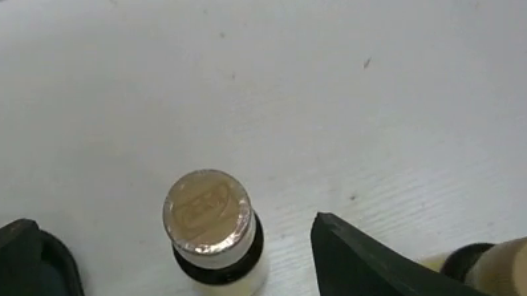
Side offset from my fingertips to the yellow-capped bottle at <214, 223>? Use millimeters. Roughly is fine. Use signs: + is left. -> -12
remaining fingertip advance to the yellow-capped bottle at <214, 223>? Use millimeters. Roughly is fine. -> 7
